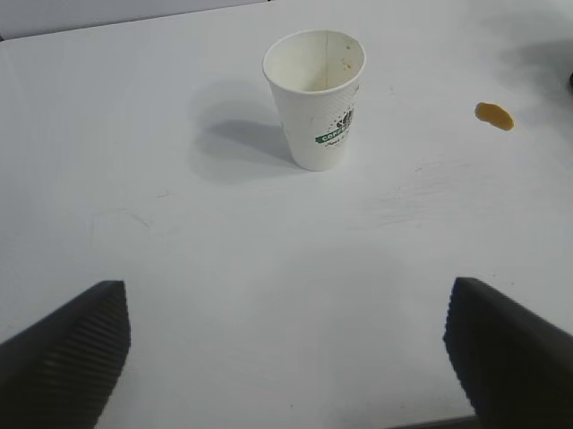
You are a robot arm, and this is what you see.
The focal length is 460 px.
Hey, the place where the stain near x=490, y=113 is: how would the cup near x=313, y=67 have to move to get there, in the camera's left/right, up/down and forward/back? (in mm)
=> 194 mm right, 40 mm down and 39 mm forward.
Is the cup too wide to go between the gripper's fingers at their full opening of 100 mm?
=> No.
